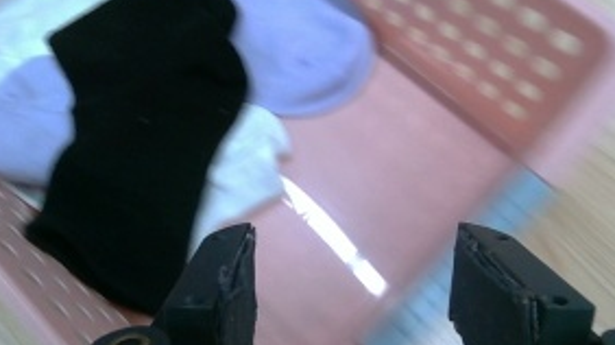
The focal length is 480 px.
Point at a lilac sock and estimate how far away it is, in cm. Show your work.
Pixel: (302, 42)
Edge pixels: (238, 52), (351, 5)
Size in the image = √((351 − 238)² + (52 − 5)²) = 122 px
Actual size ≈ 6.5 cm
Depth = focal length × actual size / size in the image = 480 × 6.5 / 122 = 25.6 cm
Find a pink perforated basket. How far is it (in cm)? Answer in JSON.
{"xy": [504, 70], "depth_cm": 20.9}
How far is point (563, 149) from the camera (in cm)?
15.1
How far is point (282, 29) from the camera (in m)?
0.26
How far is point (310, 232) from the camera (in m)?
0.23
